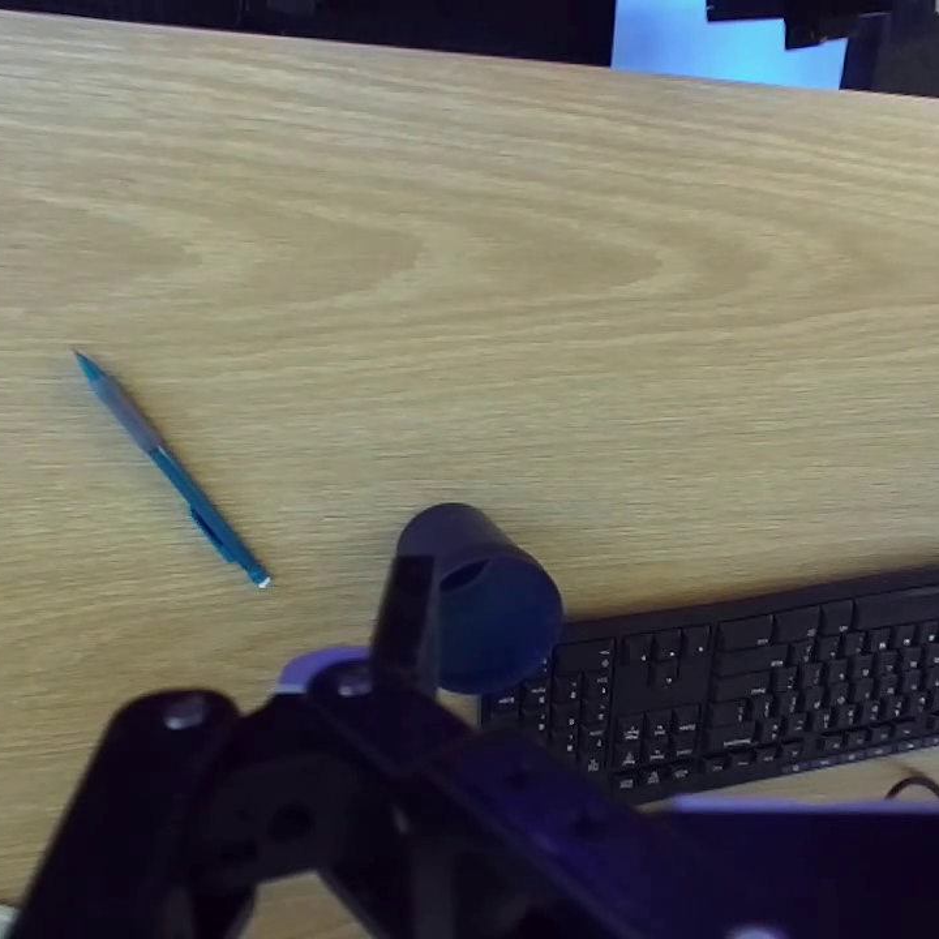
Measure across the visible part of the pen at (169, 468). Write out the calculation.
Real span ≈ 14.4 cm
Endpoints: (76, 350), (263, 588)
Span in pixels = √((263 - 76)² + (588 - 350)²) = 303 px
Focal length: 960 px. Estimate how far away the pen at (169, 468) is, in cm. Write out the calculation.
Depth = focal length × real span / span in pixels = 960 × 14.4 / 303 = 45.6 cm
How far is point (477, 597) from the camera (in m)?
0.439
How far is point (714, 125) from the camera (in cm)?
46.5
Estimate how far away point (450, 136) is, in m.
0.433
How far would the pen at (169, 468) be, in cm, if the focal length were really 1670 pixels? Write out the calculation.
Depth = focal length × real span / span in pixels = 1670 × 14.4 / 303 = 79.4 cm
